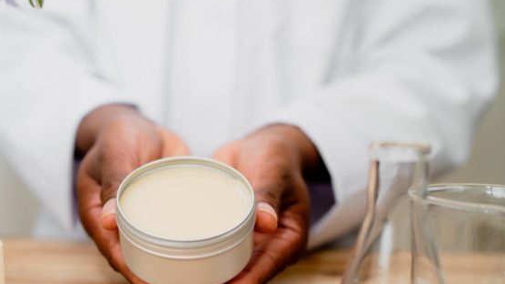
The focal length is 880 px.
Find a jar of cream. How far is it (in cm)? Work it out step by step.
Location: (186, 222)
Opposite edges: (117, 211), (252, 233)
Size in pixels = sqrt((252 - 117)**2 + (233 - 211)**2) = 137 px
Actual size ~ 8.3 cm
Depth = focal length * actual size / size in pixels = 880 * 8.3 / 137 = 53.3 cm
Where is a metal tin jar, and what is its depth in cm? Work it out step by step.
Location: (185, 253)
Opposite edges: (120, 231), (251, 248)
Size in pixels = sqrt((251 - 120)**2 + (248 - 231)**2) = 132 px
Actual size ~ 7.8 cm
Depth = focal length * actual size / size in pixels = 880 * 7.8 / 132 = 52.0 cm
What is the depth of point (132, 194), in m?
0.553
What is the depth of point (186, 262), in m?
0.513
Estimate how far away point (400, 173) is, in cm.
47.9
